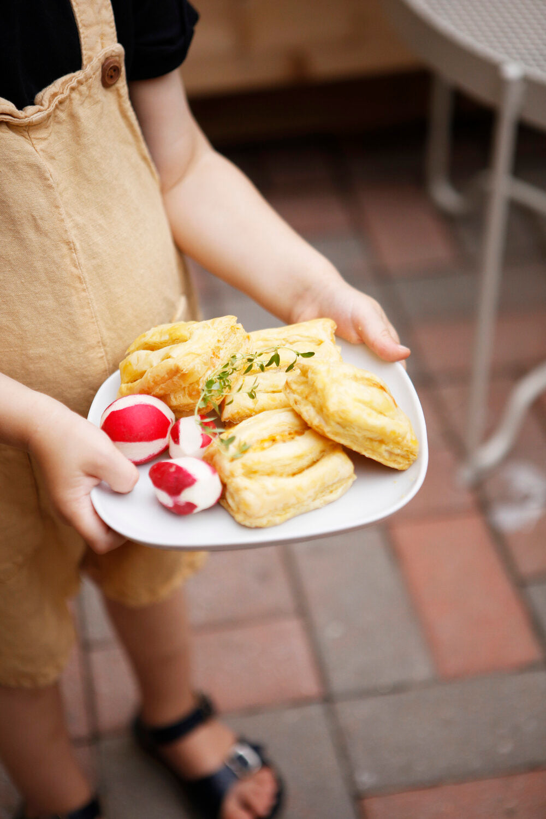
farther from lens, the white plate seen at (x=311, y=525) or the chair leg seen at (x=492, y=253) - The chair leg
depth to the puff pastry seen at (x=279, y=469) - 30.4 inches
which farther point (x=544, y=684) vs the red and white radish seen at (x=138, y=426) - Point (x=544, y=684)
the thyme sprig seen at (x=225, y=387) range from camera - 31.1 inches
